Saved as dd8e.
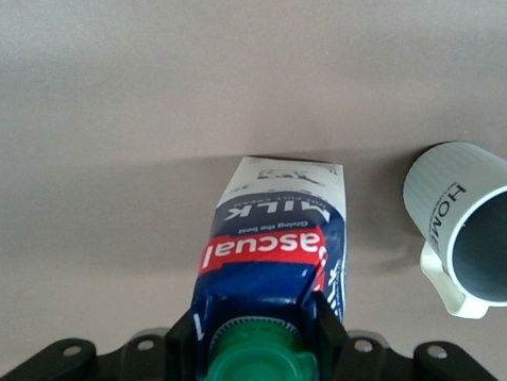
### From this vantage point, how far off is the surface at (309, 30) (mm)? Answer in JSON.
{"answer_mm": 279}

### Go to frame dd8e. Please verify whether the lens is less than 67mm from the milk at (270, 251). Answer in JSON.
{"answer": false}

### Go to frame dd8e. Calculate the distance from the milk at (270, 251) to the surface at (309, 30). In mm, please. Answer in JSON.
{"answer_mm": 188}

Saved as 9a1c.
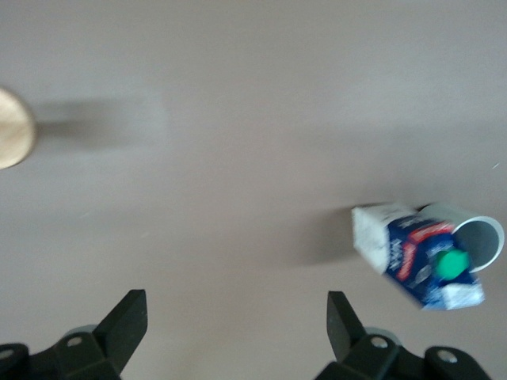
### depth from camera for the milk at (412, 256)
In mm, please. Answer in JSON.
{"answer_mm": 366}

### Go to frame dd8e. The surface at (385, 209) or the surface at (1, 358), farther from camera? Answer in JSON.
{"answer": "surface at (1, 358)"}

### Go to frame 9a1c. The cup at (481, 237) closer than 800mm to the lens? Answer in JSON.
{"answer": true}

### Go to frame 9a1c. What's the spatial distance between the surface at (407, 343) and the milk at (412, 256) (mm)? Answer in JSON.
{"answer_mm": 323}

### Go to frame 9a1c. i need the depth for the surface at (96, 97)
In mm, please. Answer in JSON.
{"answer_mm": 468}

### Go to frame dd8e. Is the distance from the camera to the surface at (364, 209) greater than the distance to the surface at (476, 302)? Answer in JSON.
{"answer": true}

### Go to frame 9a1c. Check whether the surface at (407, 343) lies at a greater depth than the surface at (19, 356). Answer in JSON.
{"answer": true}

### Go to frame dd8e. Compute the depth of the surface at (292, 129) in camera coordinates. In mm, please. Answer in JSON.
{"answer_mm": 305}

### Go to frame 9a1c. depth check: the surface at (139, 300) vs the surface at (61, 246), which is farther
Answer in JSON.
{"answer": "surface at (61, 246)"}

